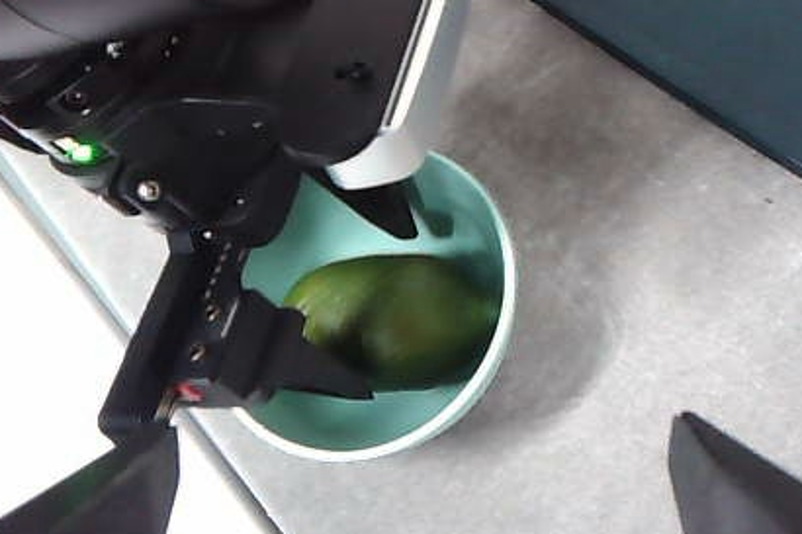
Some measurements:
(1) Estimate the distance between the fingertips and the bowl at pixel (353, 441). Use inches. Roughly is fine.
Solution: 8 inches
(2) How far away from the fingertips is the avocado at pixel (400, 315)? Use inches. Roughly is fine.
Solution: 7 inches
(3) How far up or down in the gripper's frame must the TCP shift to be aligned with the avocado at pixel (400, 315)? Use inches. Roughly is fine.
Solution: down by 3 inches
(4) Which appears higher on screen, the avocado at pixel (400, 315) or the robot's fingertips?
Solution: the avocado at pixel (400, 315)
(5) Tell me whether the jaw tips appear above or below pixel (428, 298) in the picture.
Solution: below
